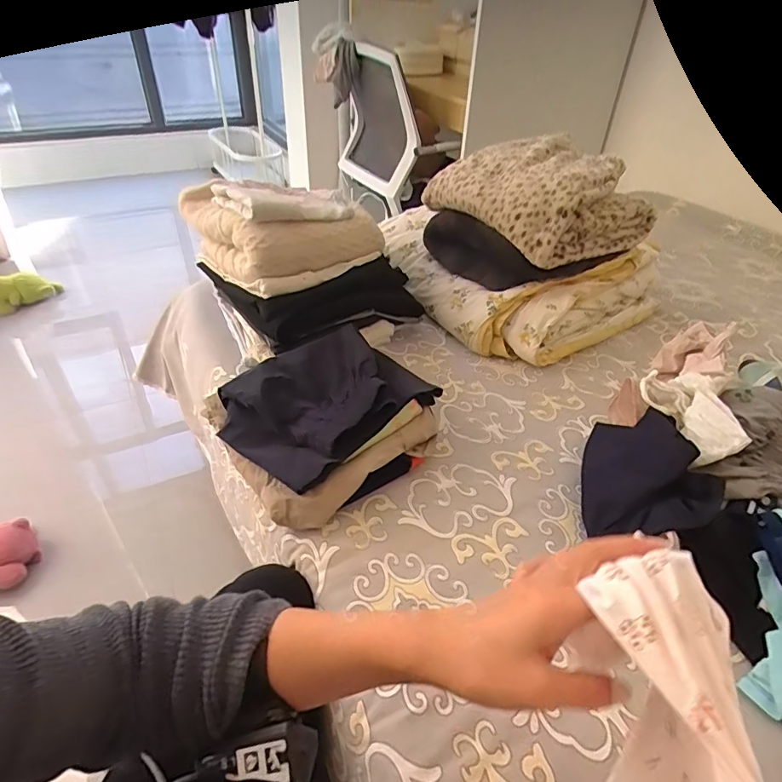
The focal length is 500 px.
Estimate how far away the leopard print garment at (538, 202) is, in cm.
97.8
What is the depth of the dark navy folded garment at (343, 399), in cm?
74.0
